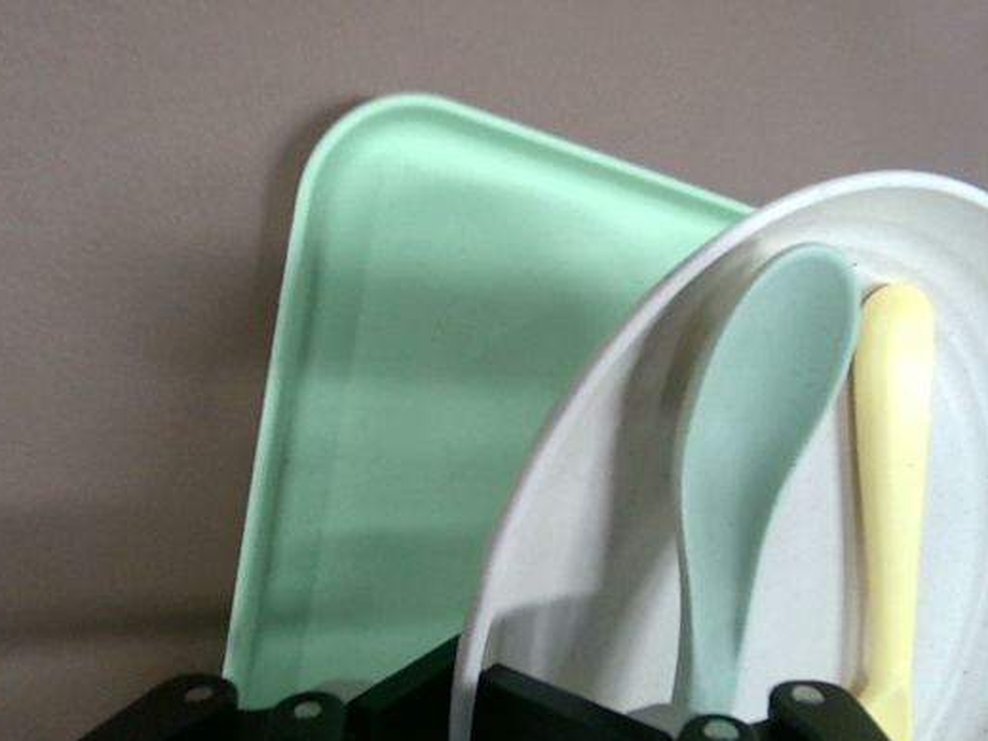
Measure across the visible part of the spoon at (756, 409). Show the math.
Physical size ≈ 7.9 cm
Edge pixels: (682, 625), (815, 243)
Apparent size = √((815 - 682)² + (625 - 243)²) = 404 px
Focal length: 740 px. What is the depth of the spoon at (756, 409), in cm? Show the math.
Distance from the camera = focal length · physical size / apparent size = 740 · 7.9 / 404 = 14.5 cm
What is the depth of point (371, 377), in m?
0.21
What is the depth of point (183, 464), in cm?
19.1
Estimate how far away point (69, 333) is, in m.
0.17
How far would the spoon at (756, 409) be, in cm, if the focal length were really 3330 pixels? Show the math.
Distance from the camera = focal length · physical size / apparent size = 3330 · 7.9 / 404 = 65.1 cm
